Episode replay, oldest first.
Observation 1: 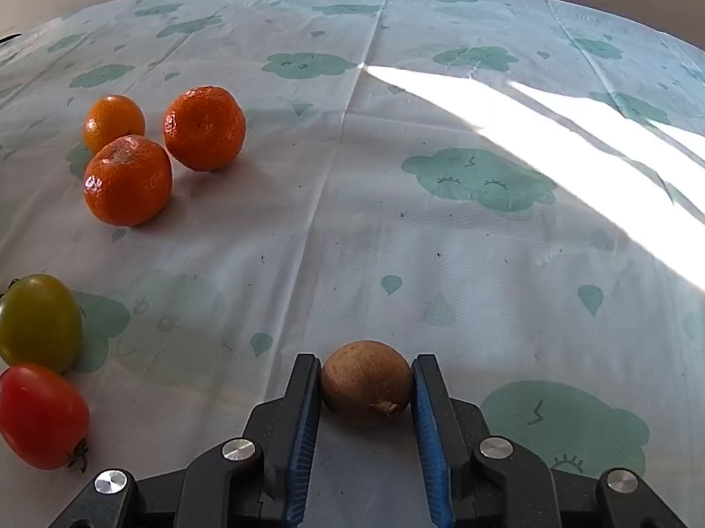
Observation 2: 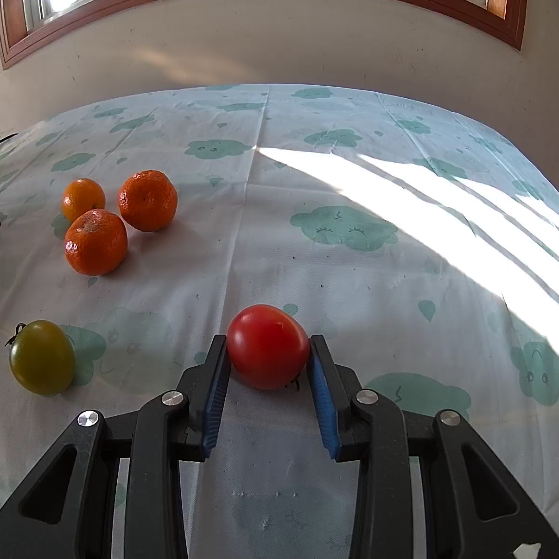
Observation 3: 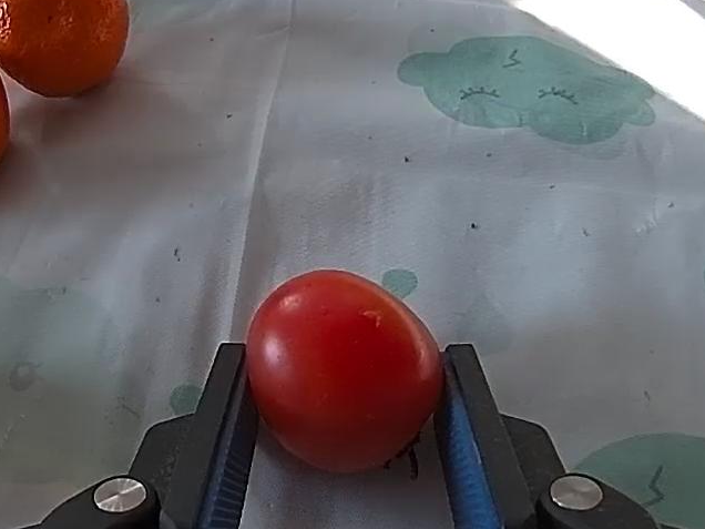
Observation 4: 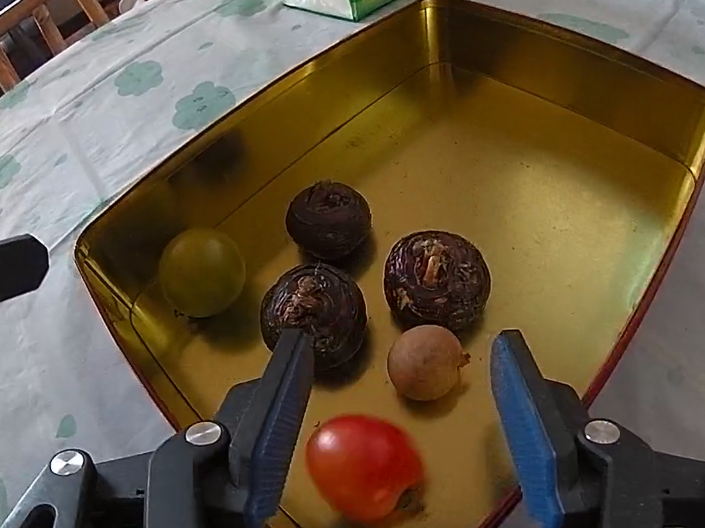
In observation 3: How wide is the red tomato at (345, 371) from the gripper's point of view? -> Around 3.3 centimeters across.
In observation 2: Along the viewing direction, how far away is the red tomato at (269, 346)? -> About 10.0 centimeters.
